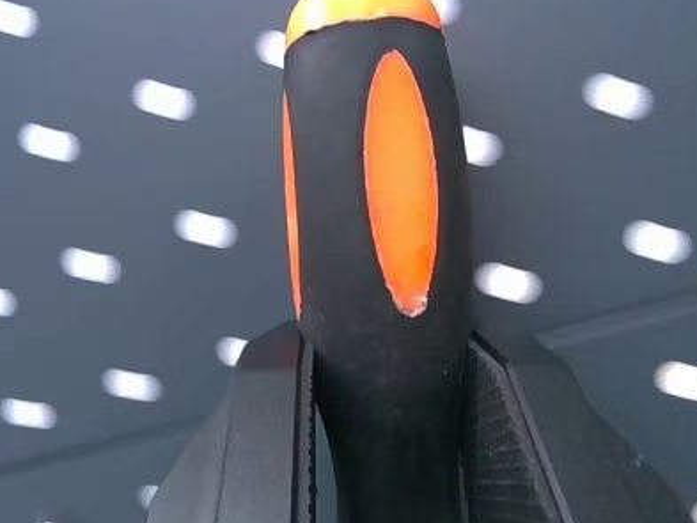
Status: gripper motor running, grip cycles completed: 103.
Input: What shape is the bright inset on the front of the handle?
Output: It is a long, narrow oval.
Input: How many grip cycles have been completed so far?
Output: The status message says 103 grip cycles have been completed.
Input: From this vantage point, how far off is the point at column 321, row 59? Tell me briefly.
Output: About 8.5 cm.
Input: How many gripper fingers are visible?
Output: Two gripper fingers are visible.
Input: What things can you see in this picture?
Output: I can see a two-tone handle, two dark gripper fingers, and a grey surface with blurry white spots behind them.
